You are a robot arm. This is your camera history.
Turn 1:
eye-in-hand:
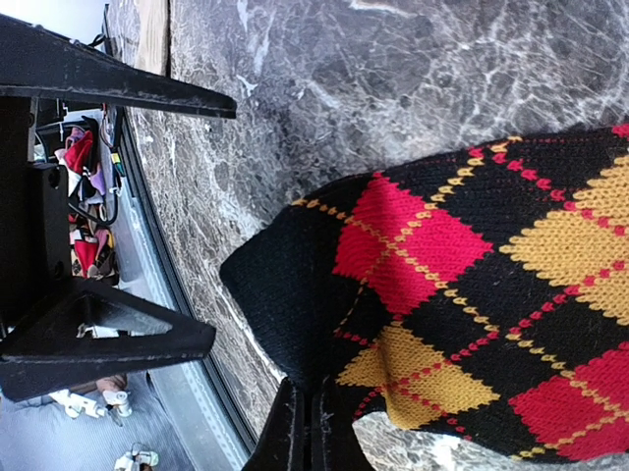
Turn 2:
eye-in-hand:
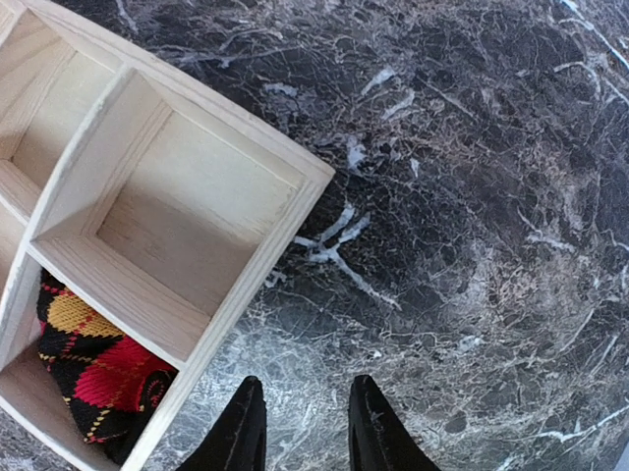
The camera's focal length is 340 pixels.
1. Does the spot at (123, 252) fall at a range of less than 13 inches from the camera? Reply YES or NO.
YES
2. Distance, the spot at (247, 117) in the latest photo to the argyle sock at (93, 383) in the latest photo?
~4.4 inches
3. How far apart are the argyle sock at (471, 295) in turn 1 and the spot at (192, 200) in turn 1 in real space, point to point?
The distance is about 7.0 inches.
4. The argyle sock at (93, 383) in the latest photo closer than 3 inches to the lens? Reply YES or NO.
NO
